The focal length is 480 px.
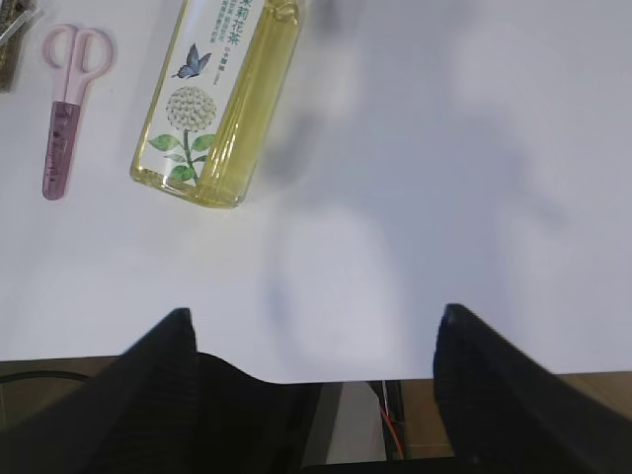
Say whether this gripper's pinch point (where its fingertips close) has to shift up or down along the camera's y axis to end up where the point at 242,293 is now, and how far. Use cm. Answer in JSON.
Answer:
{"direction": "down", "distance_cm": 2.6}

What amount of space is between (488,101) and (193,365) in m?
0.257

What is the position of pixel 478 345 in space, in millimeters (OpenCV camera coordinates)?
(32, 25, 96)

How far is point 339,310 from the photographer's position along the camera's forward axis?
32.0 cm

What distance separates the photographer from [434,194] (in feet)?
1.015

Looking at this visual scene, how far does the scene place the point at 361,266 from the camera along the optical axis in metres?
0.317

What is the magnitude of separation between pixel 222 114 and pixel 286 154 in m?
0.066

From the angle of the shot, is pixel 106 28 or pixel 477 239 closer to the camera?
pixel 477 239

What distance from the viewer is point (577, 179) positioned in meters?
0.296

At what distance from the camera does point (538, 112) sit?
0.299 m

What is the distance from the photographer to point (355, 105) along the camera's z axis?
31.6 cm

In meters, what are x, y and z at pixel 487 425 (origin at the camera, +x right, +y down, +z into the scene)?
(0.031, 0.038, 0.091)

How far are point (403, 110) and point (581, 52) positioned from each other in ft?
0.359

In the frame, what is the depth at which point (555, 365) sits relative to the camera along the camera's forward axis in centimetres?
30.0

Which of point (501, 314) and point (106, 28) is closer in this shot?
point (501, 314)

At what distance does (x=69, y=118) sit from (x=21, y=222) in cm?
8.4

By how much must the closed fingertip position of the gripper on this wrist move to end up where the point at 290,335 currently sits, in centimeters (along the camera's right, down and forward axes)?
(-1.7, 5.3, 20.4)

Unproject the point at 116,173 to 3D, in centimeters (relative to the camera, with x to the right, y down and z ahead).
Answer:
(-14.2, -3.2, 34.3)

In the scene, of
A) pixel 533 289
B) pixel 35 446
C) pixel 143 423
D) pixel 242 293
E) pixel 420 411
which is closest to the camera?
pixel 35 446

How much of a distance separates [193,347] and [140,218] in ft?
0.809

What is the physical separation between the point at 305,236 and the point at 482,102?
5.54 inches

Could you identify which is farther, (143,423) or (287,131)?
(287,131)

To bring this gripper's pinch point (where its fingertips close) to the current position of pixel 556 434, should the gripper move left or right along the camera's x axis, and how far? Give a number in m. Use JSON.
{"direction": "right", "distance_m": 0.034}

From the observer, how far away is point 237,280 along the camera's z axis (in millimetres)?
330

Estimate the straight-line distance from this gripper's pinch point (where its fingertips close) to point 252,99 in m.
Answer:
0.188

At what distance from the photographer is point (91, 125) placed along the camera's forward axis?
13.58 inches

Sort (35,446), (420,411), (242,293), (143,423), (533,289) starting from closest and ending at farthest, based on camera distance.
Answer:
(35,446) → (143,423) → (533,289) → (242,293) → (420,411)
